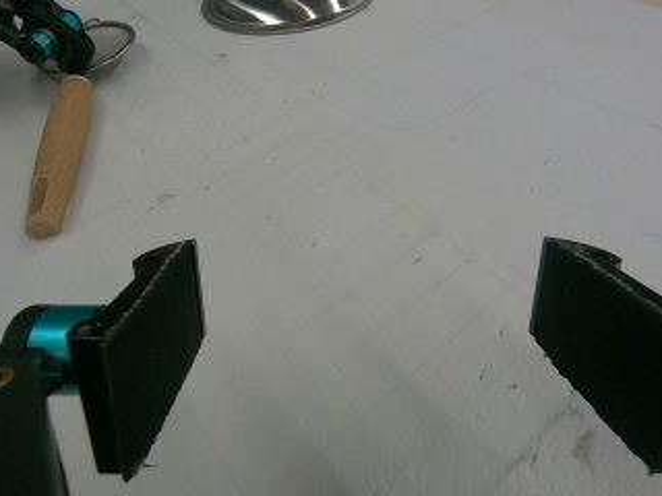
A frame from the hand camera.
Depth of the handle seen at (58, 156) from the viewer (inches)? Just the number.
9.0
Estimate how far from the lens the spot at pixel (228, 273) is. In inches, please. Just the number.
7.4
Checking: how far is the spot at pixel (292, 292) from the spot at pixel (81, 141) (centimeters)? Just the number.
15.9
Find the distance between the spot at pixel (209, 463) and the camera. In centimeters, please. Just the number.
13.8
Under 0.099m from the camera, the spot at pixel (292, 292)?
no
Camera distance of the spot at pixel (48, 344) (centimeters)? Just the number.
7.1
